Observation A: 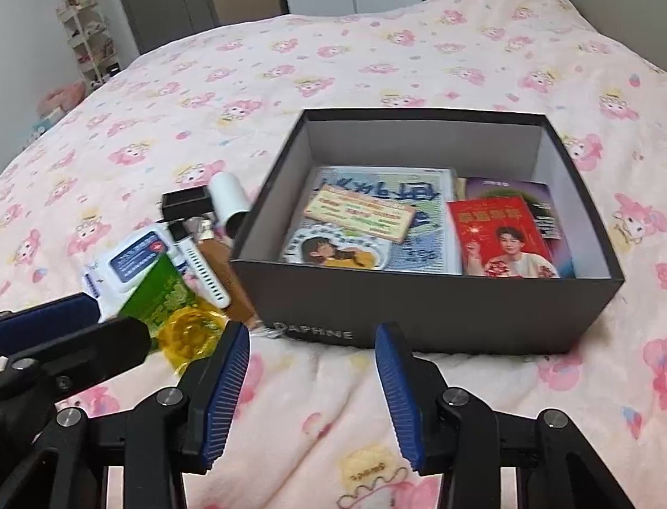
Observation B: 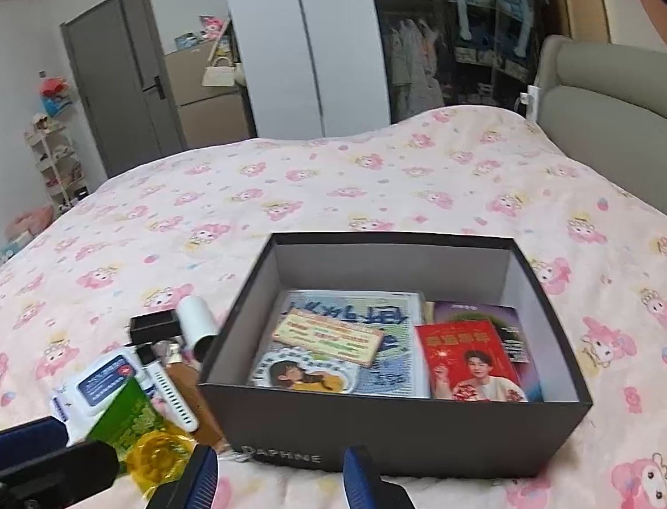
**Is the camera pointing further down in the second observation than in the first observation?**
no

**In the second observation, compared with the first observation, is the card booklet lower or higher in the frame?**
lower

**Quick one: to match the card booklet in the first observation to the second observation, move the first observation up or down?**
down

